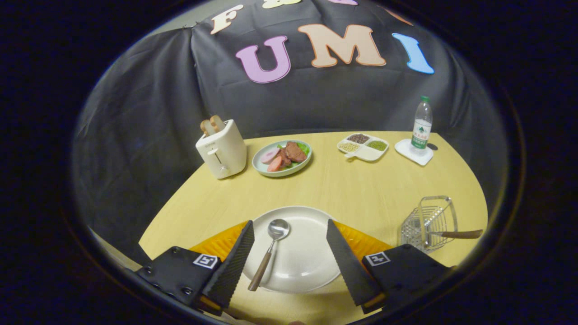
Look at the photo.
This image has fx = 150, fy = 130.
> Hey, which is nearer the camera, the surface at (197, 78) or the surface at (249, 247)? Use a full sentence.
For the surface at (197, 78) versus the surface at (249, 247), closer to the camera is the surface at (249, 247).
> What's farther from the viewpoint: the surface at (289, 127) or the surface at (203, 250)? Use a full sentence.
Of the surface at (289, 127) and the surface at (203, 250), the one with the larger depth is the surface at (289, 127).
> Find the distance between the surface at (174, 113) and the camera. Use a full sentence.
The surface at (174, 113) appears at a camera distance of 0.632 m.
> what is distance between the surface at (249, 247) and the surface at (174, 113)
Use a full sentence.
From the surface at (249, 247) to the surface at (174, 113) it is 0.975 m.
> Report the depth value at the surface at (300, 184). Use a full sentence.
The camera's distance to the surface at (300, 184) comes out to 0.396 m.
